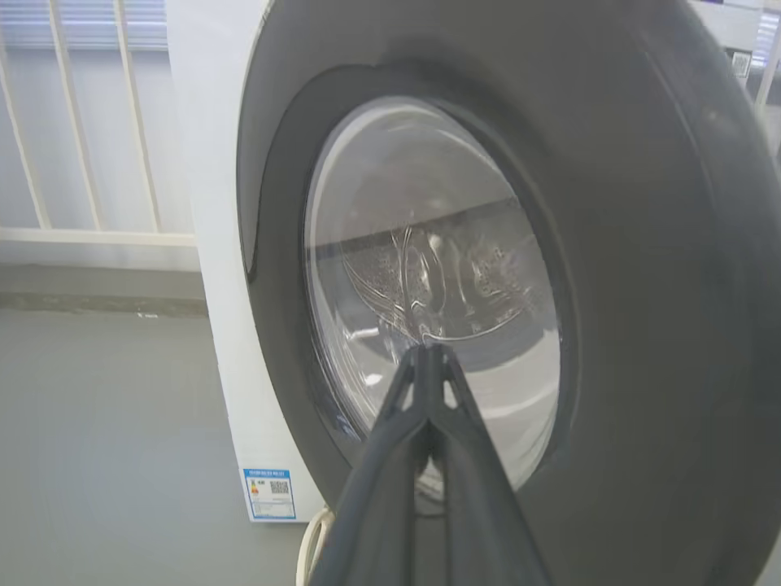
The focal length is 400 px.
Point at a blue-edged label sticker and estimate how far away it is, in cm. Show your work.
Position in the image: (268, 483)
Opposite edges: (247, 494), (291, 494)
Apparent span = 291 - 247 = 44 px
Real span ~ 6.5 cm
Depth = focal length * real span / apparent span = 400 * 6.5 / 44 = 59.1 cm
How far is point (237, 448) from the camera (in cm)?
55.5
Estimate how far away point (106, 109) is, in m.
1.04
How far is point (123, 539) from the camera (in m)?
0.58
